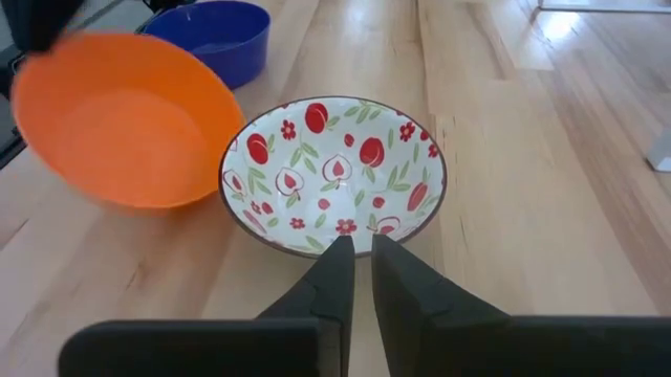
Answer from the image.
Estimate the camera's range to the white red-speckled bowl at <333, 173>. The white red-speckled bowl at <333, 173> lies at roughly 9.2 in from the camera.
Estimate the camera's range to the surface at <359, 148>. The surface at <359, 148> lies at roughly 9.0 in from the camera.
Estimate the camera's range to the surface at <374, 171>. The surface at <374, 171> lies at roughly 8.9 in from the camera.
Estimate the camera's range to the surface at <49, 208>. The surface at <49, 208> lies at roughly 9.3 in from the camera.
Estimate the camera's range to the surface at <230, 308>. The surface at <230, 308> lies at roughly 7.4 in from the camera.
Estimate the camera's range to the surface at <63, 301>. The surface at <63, 301> lies at roughly 7.6 in from the camera.
